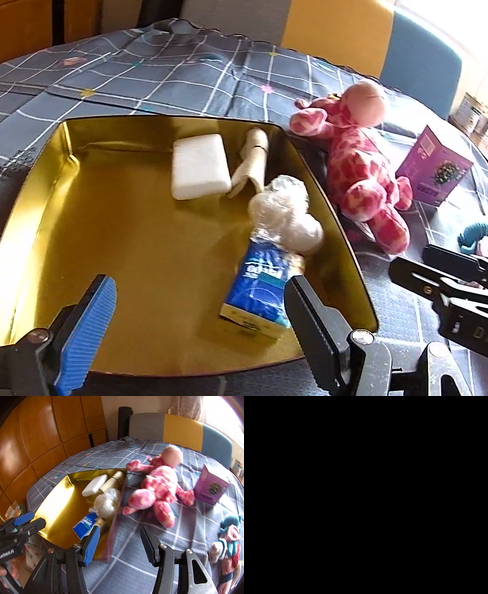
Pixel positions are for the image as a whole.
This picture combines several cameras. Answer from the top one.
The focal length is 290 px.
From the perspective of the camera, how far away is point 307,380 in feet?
0.623

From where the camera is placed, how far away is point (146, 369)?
0.166 metres

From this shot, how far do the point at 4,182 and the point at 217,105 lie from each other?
35.4 cm

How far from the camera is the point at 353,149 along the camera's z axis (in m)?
0.317

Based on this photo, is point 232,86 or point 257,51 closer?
point 232,86

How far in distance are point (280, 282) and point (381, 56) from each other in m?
0.985

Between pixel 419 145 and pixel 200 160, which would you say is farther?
pixel 419 145

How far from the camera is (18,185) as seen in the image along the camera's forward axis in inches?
9.94

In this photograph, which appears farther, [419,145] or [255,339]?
[419,145]

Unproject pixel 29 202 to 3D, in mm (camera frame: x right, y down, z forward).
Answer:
(-190, 3, 203)

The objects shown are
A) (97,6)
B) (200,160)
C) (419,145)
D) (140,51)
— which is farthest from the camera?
(97,6)

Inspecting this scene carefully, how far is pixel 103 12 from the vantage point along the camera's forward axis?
105.8cm

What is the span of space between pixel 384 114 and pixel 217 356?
0.386m

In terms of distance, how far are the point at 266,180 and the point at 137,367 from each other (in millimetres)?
249

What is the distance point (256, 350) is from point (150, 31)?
0.936 metres

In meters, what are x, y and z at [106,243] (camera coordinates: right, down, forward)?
(-0.123, 0.042, 0.235)

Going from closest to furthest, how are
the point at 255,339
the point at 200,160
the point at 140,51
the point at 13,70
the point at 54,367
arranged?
1. the point at 54,367
2. the point at 255,339
3. the point at 200,160
4. the point at 13,70
5. the point at 140,51

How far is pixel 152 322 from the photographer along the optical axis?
0.641 ft

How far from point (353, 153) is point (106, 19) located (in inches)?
54.38

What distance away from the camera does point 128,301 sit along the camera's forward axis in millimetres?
202

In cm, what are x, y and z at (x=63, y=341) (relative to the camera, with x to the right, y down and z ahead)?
(-5.0, 4.2, 6.2)

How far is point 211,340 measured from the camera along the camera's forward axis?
19.6cm

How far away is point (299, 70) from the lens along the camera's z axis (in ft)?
2.265
